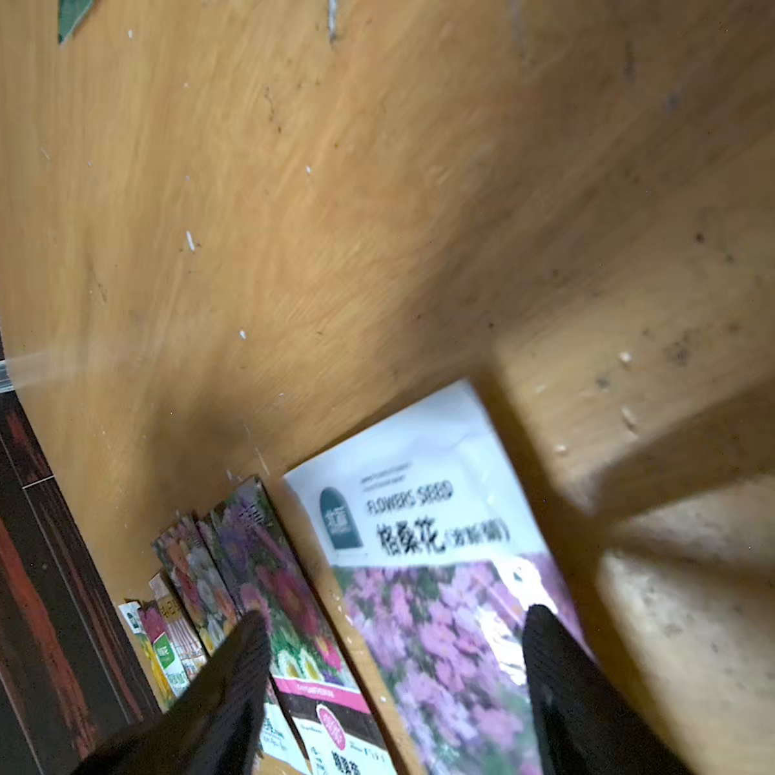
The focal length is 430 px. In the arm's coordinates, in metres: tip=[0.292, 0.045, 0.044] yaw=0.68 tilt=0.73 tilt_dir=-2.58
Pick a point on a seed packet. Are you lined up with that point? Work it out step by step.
Seed packet: at (413, 502)
Where the gripper would land if it went straight down: (476, 538)
Gap right in the picture ≈ -0.022 m
Gap up in the picture ≈ 0.002 m
Picture right, in the arm's axes = (cos(yaw), sin(yaw)) = (cos(0.68), sin(0.68)) = (0.778, 0.629)
Picture up, in the arm's axes = (-sin(yaw), cos(yaw)) = (-0.629, 0.778)
Move = gap right × picture right + gap up × picture up = -0.022 × (0.778, 0.629) + 0.002 × (-0.629, 0.778) = (-0.018, -0.012) m
Target = tip + move = (0.292, 0.045) + (-0.018, -0.012) = (0.274, 0.033) m
Distance to move = √((-0.018)² + (-0.012)²) = 0.022 m
Lined up (within 0.02 m)? 0.022 ≥ 0.02, so no
